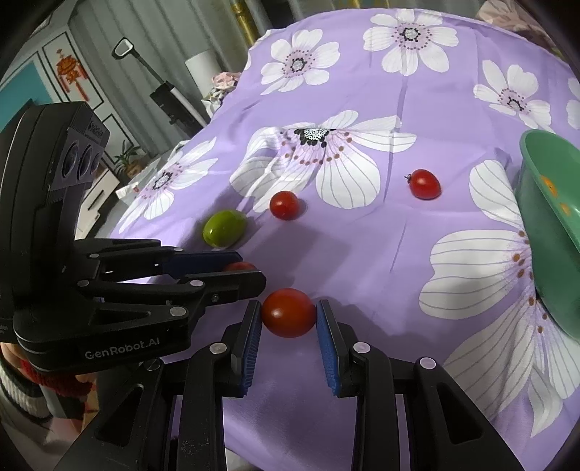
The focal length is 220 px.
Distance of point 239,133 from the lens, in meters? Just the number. 0.375
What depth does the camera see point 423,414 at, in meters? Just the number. 0.044
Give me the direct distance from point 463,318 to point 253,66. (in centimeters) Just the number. 78.1
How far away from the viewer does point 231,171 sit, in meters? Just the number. 0.298
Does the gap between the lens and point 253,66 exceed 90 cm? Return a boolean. False
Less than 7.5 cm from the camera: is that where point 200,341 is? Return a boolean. False
